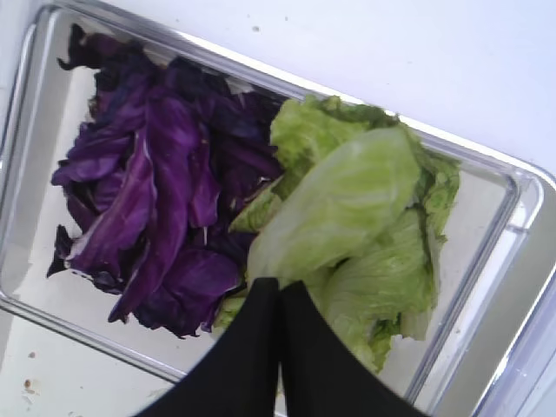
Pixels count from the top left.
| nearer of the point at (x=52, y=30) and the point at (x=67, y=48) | The point at (x=67, y=48). |
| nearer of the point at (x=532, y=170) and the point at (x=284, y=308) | The point at (x=284, y=308). |
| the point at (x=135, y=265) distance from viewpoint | 198 millimeters. |
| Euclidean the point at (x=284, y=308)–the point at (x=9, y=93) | 201 millimeters. |
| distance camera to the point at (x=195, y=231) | 203 millimeters. |
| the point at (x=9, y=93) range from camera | 219 millimeters. |
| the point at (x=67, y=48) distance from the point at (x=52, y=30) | 43 millimeters. |
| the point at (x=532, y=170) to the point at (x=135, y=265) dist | 188 millimeters. |
